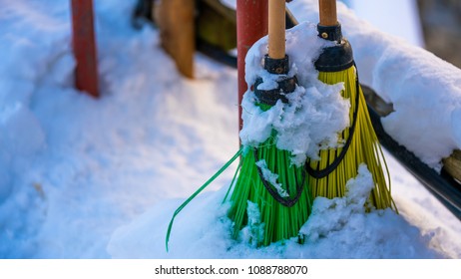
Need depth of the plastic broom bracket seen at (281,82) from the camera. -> 1.68 m
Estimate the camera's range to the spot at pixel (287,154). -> 1.73 m
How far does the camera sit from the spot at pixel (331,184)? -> 1.77 m
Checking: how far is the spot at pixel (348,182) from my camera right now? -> 1.77 m
